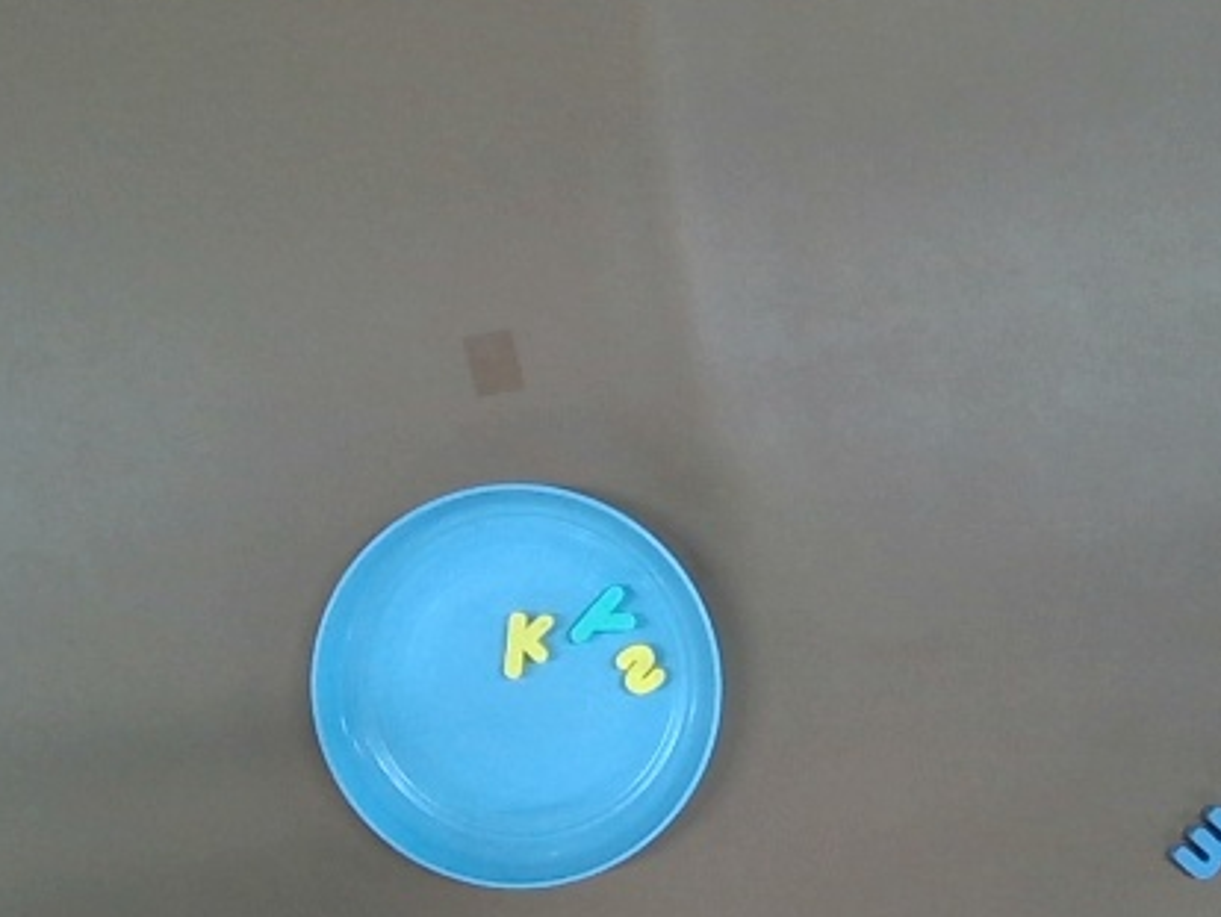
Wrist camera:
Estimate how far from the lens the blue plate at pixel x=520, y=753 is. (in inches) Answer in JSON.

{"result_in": 22.5}

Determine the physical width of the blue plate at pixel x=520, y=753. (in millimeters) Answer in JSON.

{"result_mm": 197}

